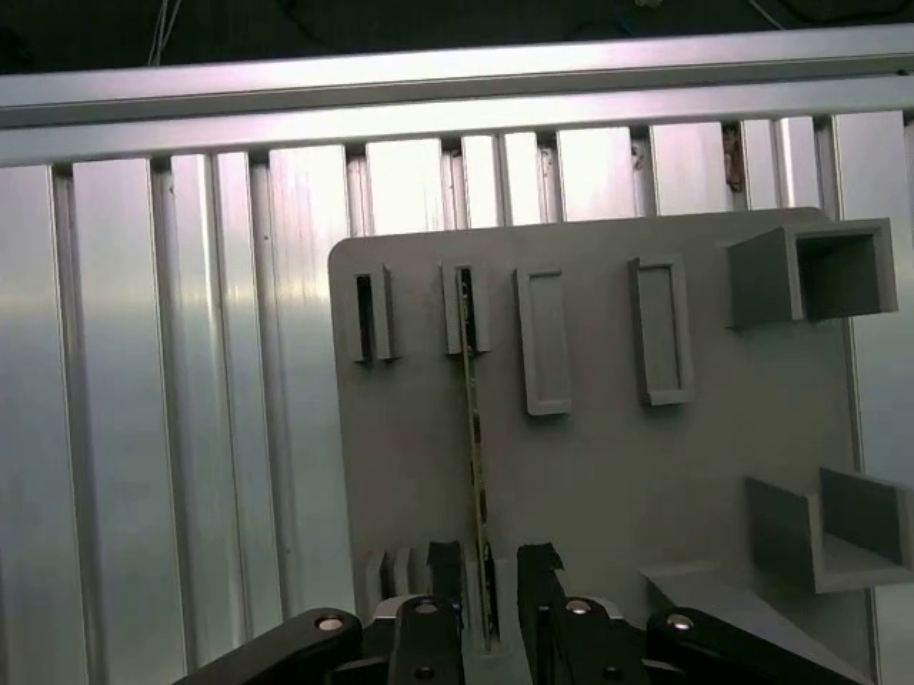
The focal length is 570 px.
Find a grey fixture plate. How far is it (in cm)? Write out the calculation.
Position in the image: (633, 485)
Edges: (346, 474), (851, 437)
Size in pixels = sqrt((851 - 346)^2 + (474 - 437)^2) = 506 px
Physical size: about 20.6 cm
Distance = focal length * physical size / size in pixels = 570 * 20.6 / 506 = 23.2 cm
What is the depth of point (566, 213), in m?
0.234
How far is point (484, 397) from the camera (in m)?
0.224
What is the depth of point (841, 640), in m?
0.230
